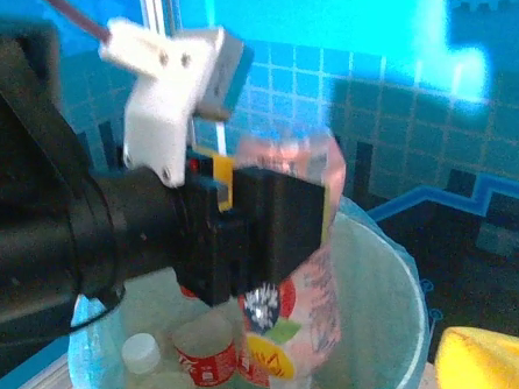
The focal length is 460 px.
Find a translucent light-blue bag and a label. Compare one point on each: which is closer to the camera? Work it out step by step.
Translucent light-blue bag: at (371, 373), depth ~ 41.1 cm
Label: at (208, 370), depth ~ 46.8 cm
Compare the depths: 41.1 < 46.8
Closer to the camera: translucent light-blue bag
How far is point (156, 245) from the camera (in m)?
0.214
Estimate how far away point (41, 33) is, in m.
0.165
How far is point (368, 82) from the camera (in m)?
0.511
